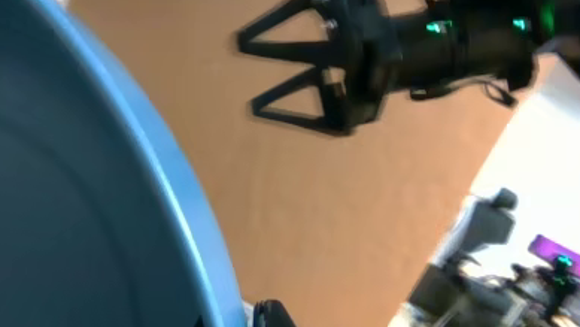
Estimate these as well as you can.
Please tell me the depth of the spot at pixel <340, 193> as seen from the camera. Round it.
88 centimeters
Taking depth into account, what's the distance between the spot at pixel <494, 265> and the spot at pixel <459, 45>? Round it.
293 centimeters
Depth to the spot at pixel <494, 265>, please. Round it.
298 centimeters
How far does the camera sit from the spot at pixel <380, 27>? Round it.
31 centimeters
Next, the distance between the spot at pixel <242, 285> and the spot at pixel <340, 193>. Round it.
26 centimeters
